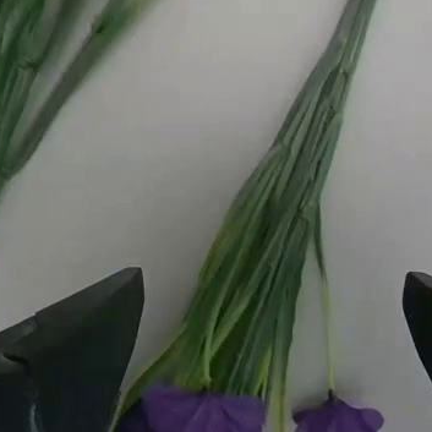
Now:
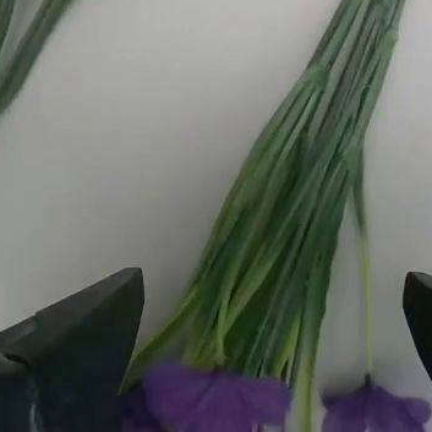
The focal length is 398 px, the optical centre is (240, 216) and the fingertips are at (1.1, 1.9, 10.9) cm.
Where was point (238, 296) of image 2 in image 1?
[220, 329]
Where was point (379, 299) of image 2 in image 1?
[339, 327]
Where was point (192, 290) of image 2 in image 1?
[181, 326]
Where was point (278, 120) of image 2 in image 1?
[251, 186]
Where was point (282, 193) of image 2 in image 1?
[255, 246]
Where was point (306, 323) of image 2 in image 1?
[277, 350]
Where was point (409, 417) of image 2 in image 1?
[365, 426]
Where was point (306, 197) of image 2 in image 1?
[275, 246]
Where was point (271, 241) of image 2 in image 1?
[246, 283]
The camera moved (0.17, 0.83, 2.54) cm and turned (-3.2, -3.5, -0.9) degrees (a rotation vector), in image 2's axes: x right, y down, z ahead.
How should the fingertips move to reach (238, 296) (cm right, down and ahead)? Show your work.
Same point in image 1: (220, 329)
Lens distortion: small
Without the rotation = (220, 329) rotated by (3.2, 3.5, 0.9) degrees = (243, 305)
Parallax in y = 305 - 296 = 9 px, too small to triangulate
Depth ≈ 10.6 cm
Right of the camera = (x - centre x) · depth / focal length = (238 - 240) · 10.6 / 398 = -0.1 cm
Down from the camera = (y - centre y) · depth / focal length = (296 - 216) · 10.6 / 398 = 2.1 cm
From the fingertips = (right, down, depth) - fingertips = (-0.1, 2.1, 10.6) - (1.1, 1.9, 10.9) = (-1.2, 0.2, -0.3) cm
Between the fingers? yes
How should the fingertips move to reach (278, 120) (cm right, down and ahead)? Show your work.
Same point in image 1: (251, 186)
Lens distortion: small
Without the rotation = (251, 186) rotated by (3.2, 3.5, 0.9) degrees = (276, 164)
Parallax in y = 164 - 120 = 44 px
Pixels from centre = 164 - 216 = -52 px
Depth = (focal length · move down - pixels from centre · move ahead) / parallax = (398 · 0.83 - (-52) · 2.54) / 44 = (330.34 - (-132.08)) / 44 = 462.42 / 44 = 10.5 cm
Right of the camera = (x - centre x) · depth / focal length = (278 - 240) · 10.5 / 398 = 1.0 cm
Down from the camera = (y - centre y) · depth / focal length = (120 - 216) · 10.5 / 398 = -2.5 cm
From the fingertips = (right, down, depth) - fingertips = (1.0, -2.5, 10.5) - (1.1, 1.9, 10.9) = (-0.1, -4.4, -0.4) cm
Between the fingers? no
